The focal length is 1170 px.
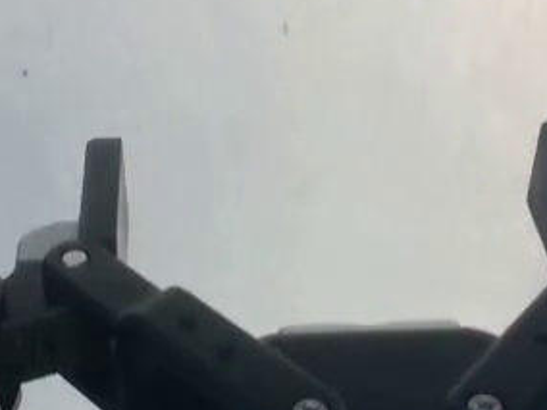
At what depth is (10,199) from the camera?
554mm

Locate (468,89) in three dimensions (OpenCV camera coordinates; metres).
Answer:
(0.084, -0.049, 0.525)

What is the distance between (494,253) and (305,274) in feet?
0.30

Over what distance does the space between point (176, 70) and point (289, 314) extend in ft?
0.51

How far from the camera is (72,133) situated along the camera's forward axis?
53.4cm

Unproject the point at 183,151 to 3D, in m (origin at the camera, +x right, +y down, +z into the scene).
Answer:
(-0.041, -0.025, 0.540)

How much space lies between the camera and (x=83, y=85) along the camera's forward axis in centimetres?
51.8

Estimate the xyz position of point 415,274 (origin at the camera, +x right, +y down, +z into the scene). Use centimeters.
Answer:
(7.0, 3.5, 58.9)

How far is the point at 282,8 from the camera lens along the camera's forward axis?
1.636ft

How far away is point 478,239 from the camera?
0.58m

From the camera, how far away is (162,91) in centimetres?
52.1

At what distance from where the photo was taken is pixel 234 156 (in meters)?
0.54

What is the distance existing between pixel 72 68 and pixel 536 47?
198 mm

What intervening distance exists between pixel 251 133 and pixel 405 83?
0.07 m

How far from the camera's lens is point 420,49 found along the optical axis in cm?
51.2

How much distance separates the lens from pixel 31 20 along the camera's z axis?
0.50 metres

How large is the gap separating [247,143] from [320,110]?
0.120ft
